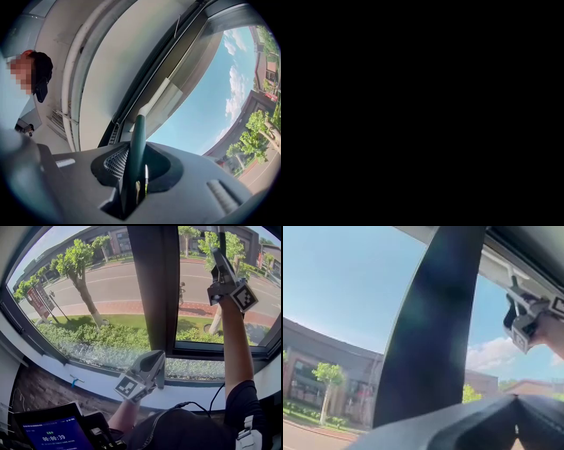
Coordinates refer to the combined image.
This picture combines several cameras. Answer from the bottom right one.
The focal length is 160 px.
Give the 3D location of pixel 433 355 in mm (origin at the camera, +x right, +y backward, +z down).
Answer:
(12, -209, 21)

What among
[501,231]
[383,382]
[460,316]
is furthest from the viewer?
[501,231]

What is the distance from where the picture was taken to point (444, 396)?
201 millimetres

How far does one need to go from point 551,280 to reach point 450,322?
20.04 inches

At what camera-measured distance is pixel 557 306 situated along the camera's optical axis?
0.881ft

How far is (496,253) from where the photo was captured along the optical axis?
44.8cm

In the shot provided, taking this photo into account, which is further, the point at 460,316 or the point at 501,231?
the point at 501,231

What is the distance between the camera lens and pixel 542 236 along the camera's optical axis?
0.409 m

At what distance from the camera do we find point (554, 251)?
17.18 inches

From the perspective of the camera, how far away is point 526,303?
12.58 inches

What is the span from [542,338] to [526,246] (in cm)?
34.1

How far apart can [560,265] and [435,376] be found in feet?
2.373

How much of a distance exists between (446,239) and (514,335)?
0.253 m

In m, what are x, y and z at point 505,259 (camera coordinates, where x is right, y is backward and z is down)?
(0.256, -0.455, -0.271)

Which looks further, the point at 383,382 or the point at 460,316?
the point at 460,316

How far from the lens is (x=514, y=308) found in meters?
0.375

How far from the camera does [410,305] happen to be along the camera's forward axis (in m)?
0.209
